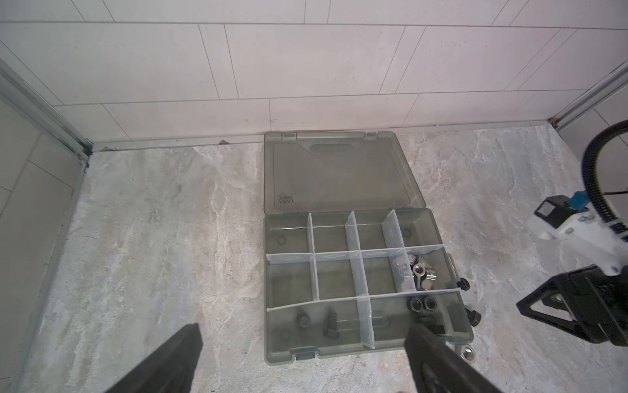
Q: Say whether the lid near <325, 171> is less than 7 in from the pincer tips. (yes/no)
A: No.
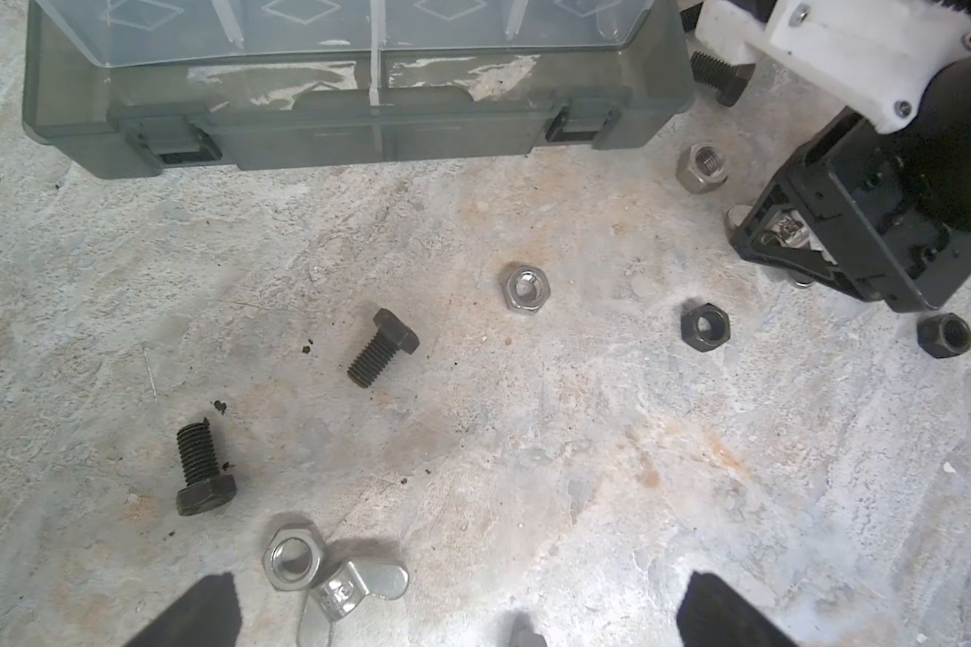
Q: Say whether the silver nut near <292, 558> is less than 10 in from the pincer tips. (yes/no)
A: Yes.
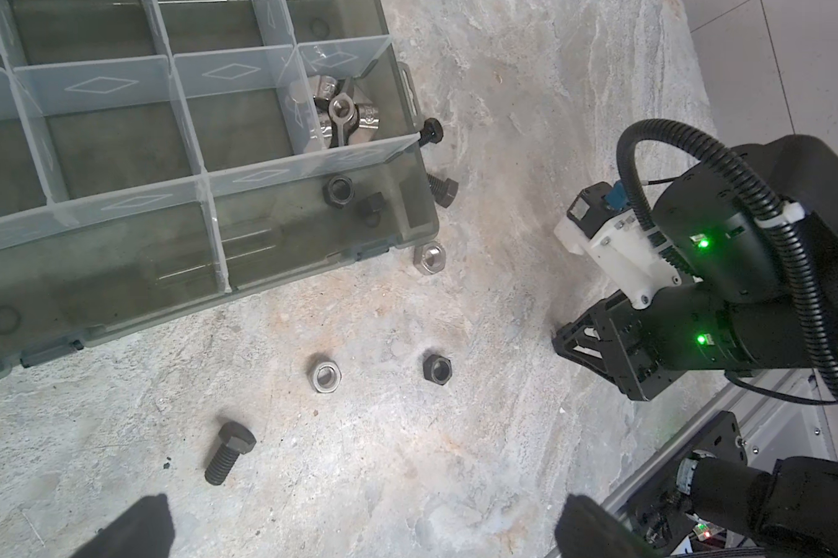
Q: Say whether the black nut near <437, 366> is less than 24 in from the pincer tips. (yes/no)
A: Yes.
